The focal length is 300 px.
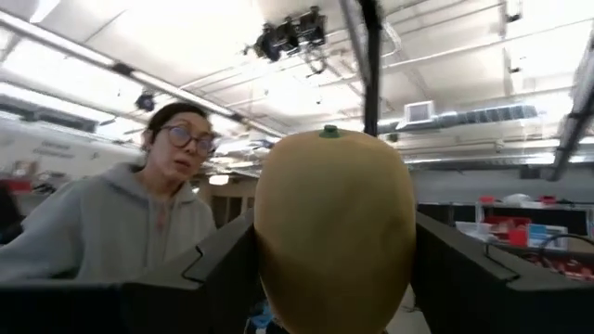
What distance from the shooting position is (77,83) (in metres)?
4.136

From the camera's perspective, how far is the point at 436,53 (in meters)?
3.457

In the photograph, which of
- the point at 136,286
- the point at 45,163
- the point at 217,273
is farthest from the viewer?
the point at 45,163

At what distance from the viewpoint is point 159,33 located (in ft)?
10.637

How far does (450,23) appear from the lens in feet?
9.990

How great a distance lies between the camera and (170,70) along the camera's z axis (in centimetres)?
387.5

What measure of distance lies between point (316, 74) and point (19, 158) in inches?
176.43

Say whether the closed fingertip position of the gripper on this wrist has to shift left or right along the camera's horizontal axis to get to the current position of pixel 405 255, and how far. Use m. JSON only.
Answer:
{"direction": "right", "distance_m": 0.019}

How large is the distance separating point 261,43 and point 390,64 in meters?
1.585

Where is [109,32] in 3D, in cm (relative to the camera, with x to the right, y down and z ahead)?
(-205.9, -148.6, 322.0)

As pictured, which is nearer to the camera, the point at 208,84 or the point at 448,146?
the point at 208,84

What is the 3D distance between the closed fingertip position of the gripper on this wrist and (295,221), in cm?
3.1

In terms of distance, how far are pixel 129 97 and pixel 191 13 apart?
217.6cm

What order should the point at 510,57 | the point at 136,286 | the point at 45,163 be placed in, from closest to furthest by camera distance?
the point at 136,286 < the point at 510,57 < the point at 45,163

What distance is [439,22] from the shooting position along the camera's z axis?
303.6 centimetres

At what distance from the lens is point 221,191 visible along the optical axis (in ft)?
18.750

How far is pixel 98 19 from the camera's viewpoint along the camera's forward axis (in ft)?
9.955

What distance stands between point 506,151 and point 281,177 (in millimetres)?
5978

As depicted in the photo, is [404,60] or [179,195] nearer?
[179,195]

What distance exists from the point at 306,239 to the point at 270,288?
2.2 centimetres

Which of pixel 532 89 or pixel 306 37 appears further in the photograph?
pixel 532 89

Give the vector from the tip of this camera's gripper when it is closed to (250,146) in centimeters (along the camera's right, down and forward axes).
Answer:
(-92.0, -44.1, 556.8)

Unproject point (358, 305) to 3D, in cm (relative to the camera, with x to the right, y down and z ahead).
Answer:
(1.7, 3.8, 8.2)

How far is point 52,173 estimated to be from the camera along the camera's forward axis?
4589 millimetres

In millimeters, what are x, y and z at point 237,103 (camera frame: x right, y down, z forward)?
(-948, -1010, 4649)

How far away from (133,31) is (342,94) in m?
2.693

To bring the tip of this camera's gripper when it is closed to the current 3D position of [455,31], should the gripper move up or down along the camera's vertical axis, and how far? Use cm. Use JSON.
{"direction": "up", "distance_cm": 147.0}
